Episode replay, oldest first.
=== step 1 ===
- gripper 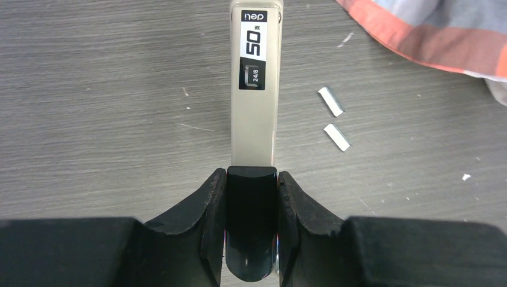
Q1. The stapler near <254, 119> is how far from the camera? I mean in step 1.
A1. about 0.121 meters

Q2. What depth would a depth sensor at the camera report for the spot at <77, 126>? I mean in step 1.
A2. about 0.276 meters

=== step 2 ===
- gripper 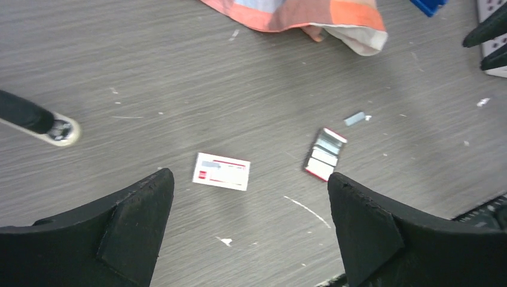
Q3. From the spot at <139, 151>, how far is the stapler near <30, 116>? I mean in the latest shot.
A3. about 0.114 meters

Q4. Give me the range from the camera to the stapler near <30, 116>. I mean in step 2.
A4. about 0.250 meters

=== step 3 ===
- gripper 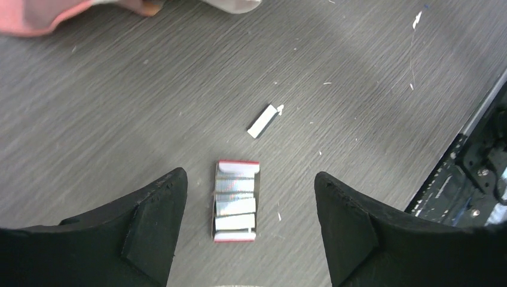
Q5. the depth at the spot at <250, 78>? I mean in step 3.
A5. about 0.252 meters

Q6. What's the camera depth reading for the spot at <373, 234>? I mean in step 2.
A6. about 0.091 meters

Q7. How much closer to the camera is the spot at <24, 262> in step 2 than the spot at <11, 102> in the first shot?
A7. 0.212 meters

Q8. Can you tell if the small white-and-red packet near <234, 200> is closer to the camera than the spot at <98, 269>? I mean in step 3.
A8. no

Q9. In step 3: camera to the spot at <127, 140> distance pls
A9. about 0.213 meters

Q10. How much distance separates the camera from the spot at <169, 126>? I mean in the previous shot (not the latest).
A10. about 0.342 meters

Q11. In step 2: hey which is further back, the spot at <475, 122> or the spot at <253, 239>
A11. the spot at <475, 122>

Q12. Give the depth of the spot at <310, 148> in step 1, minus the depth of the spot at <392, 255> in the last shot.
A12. 0.241 meters

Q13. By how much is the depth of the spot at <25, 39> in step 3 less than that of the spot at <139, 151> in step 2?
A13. 0.135 meters

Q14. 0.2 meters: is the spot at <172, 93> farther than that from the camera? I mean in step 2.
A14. yes

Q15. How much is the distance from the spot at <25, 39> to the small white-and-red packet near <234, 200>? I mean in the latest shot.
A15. about 0.208 meters

